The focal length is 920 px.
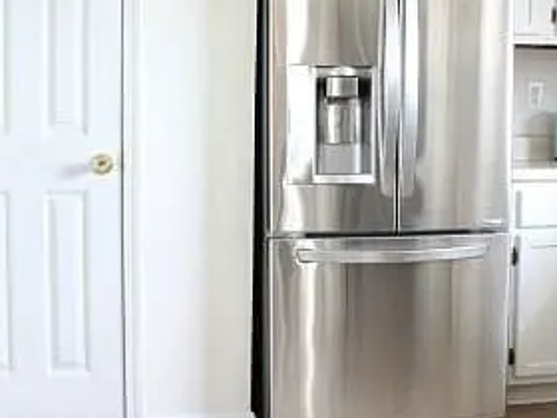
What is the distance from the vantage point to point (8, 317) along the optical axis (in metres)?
3.15

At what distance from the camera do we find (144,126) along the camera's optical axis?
3.11 meters

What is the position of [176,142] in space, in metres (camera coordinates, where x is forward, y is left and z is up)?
(3.14, 0.35, 0.23)

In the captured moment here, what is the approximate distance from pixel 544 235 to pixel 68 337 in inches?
69.3

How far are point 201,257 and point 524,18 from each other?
163 centimetres

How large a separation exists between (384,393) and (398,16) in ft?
4.21

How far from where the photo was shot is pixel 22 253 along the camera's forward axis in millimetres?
3127

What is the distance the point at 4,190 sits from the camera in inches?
122

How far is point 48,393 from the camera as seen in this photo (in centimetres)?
320

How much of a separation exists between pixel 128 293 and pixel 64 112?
25.5 inches

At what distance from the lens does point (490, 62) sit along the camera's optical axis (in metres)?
3.14

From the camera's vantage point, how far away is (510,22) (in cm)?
315

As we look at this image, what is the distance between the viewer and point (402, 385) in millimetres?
3202

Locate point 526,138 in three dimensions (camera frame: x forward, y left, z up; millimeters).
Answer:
(3987, -1087, 309)

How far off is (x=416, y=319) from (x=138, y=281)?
3.16ft

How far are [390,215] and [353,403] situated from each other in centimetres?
65

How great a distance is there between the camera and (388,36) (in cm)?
303

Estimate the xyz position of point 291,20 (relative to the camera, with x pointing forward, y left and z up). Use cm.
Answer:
(301, -4, 62)
